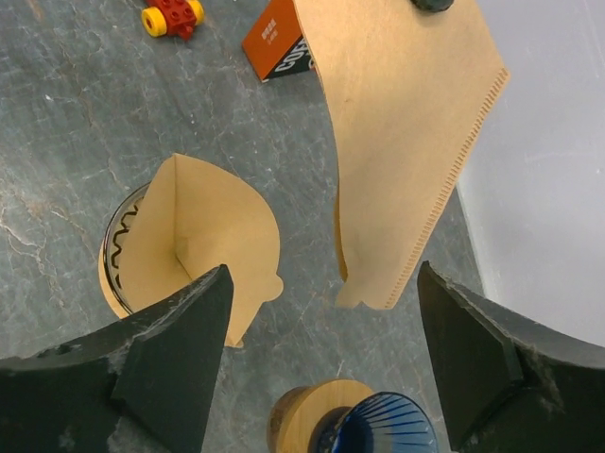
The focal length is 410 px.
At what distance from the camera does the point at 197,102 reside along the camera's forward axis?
0.465 m

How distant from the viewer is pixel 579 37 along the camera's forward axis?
502 mm

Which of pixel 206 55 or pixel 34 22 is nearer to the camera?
pixel 34 22

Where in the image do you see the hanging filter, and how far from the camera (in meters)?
(403, 142), 0.125 meters

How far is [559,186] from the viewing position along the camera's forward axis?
0.545 meters

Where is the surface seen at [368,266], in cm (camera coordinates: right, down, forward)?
(2.3, 1.4, 14.2)

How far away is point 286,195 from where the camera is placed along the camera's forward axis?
49.8cm

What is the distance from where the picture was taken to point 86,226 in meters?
0.389

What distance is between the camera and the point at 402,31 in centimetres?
11.2

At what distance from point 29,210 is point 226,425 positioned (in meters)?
0.270

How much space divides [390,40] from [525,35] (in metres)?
0.580

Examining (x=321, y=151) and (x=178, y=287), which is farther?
(x=321, y=151)

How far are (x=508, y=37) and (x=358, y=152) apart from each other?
604 millimetres

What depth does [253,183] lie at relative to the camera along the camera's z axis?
480mm

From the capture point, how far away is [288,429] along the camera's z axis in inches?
11.55

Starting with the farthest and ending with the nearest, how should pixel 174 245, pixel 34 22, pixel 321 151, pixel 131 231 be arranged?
pixel 321 151 → pixel 34 22 → pixel 174 245 → pixel 131 231

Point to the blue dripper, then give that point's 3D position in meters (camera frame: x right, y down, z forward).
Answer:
(374, 427), at (0.055, 0.151, 0.302)

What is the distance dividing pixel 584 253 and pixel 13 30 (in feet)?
2.289

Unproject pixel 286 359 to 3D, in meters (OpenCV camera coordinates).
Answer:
(-0.017, 0.148, 0.456)
